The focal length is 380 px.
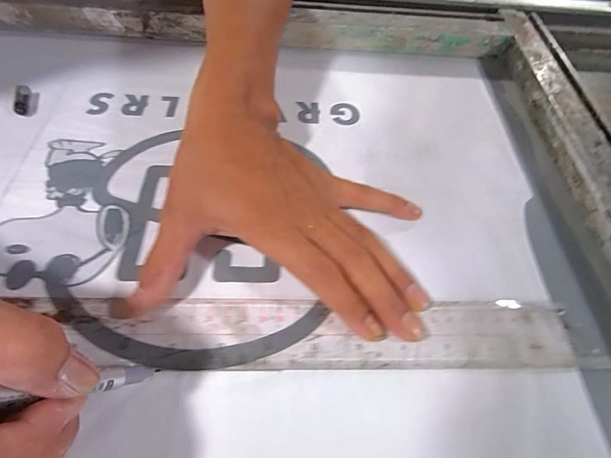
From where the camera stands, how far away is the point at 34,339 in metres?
0.138

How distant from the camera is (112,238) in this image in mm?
247

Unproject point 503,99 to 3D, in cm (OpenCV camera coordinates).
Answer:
(18.5, -12.0, 35.0)

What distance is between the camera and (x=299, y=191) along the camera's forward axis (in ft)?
0.760

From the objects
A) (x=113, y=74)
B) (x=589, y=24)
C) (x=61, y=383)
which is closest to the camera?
(x=61, y=383)

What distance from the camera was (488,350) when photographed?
0.705 feet

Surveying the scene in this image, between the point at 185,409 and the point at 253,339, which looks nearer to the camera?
the point at 185,409

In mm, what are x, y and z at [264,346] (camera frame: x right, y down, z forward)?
(-22, 65, 212)

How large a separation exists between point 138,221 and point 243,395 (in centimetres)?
13.3

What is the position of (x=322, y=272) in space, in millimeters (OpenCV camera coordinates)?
(10, 23, 205)

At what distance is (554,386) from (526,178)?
158 millimetres

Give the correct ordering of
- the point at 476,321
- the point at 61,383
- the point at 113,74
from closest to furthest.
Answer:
the point at 61,383 < the point at 476,321 < the point at 113,74

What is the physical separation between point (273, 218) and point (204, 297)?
0.211 ft

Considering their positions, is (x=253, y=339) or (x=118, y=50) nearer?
(x=253, y=339)

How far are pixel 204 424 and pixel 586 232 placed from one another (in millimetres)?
279

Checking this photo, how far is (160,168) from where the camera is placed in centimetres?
28.2

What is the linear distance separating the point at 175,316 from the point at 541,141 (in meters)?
0.318

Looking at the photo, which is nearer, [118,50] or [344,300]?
[344,300]

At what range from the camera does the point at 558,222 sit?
0.890ft

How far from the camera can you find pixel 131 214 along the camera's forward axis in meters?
0.258

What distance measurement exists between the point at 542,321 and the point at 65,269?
28.7 centimetres

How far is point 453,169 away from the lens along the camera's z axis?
0.974ft

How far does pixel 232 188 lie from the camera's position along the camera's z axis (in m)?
0.220
